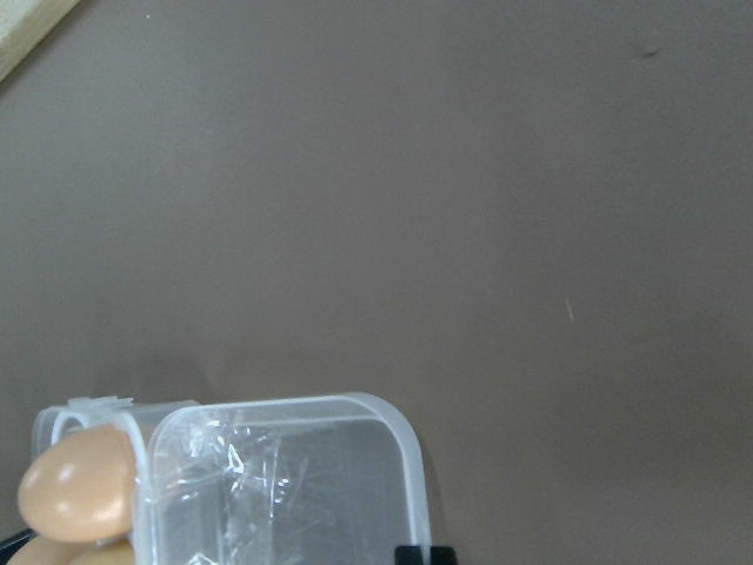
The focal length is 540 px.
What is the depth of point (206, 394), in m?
0.244
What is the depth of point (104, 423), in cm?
22.7
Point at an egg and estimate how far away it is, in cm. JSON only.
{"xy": [77, 487], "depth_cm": 20.1}
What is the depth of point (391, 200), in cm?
19.1
